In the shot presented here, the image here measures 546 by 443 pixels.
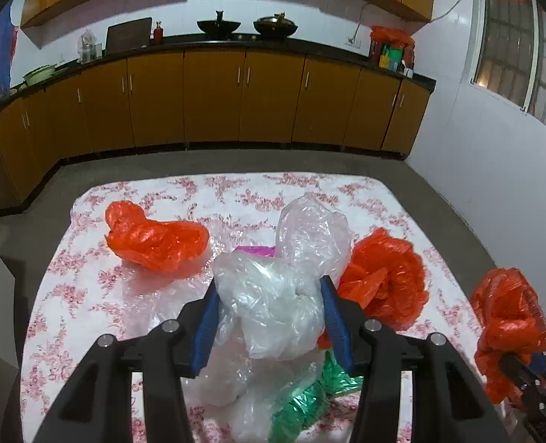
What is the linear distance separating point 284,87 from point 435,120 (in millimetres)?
1287

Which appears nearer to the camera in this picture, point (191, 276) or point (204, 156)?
point (191, 276)

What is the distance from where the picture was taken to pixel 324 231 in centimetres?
13.8

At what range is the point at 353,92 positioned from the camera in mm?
1376

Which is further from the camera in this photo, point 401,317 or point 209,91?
point 209,91

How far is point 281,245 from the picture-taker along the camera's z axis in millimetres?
134

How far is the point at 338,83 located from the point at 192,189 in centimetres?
145.6

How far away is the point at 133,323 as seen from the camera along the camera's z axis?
162mm

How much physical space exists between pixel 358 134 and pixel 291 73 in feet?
2.362

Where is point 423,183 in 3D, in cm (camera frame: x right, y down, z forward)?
(124.1, -31.7, 159.8)

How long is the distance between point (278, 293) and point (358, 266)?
0.103 meters

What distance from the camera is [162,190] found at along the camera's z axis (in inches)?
12.46

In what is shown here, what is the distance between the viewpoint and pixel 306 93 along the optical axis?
1354 mm

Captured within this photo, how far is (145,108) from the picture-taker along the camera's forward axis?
3.889 feet

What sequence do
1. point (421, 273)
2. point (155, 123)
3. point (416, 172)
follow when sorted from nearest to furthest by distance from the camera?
point (421, 273)
point (155, 123)
point (416, 172)

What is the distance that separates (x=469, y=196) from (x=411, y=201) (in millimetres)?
522

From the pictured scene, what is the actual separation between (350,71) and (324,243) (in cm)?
161.8

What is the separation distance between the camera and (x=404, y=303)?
0.175 m

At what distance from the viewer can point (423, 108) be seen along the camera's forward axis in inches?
59.12

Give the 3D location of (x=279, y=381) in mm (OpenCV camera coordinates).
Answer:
(4, 102, 122)

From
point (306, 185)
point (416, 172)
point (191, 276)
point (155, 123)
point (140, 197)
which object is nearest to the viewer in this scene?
point (191, 276)

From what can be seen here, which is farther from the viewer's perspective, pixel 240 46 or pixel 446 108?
pixel 446 108

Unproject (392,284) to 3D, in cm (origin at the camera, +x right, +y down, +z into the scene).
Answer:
(9.9, 5.1, 16.8)
